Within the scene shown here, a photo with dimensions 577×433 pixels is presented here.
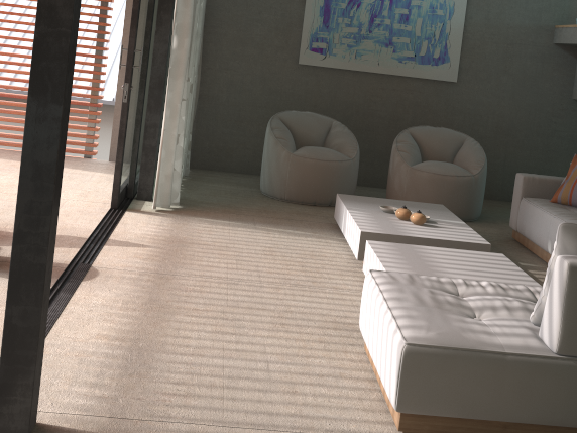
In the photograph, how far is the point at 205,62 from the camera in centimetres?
929

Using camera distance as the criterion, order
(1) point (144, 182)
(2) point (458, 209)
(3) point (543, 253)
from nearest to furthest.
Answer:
(3) point (543, 253)
(1) point (144, 182)
(2) point (458, 209)

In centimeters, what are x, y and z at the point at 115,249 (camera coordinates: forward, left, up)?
(583, 111, -20)

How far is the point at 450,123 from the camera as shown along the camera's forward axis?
9.57 meters

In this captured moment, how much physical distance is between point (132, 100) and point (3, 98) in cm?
570

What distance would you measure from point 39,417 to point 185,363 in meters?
0.80

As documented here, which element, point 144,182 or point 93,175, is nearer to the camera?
point 144,182

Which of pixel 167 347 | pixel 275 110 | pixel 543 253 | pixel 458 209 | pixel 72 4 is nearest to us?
pixel 72 4

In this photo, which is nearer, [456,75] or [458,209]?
[458,209]

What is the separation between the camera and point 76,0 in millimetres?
2950

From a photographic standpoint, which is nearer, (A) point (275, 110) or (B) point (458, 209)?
(B) point (458, 209)

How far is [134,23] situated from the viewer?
6.74 metres

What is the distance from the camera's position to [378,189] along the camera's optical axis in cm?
959

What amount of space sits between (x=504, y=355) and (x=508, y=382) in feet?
0.32

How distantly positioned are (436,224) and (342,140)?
2145 mm

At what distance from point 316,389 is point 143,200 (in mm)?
3894

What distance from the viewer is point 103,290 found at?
496 centimetres

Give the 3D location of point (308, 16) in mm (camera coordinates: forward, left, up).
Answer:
(9223, -205, 2097)

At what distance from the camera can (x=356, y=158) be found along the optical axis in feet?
27.4

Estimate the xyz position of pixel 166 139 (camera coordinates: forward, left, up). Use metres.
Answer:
(7.11, 0.97, 0.61)

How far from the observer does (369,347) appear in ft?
13.5

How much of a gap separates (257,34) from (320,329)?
5.19 metres

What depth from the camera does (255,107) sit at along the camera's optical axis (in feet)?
30.9
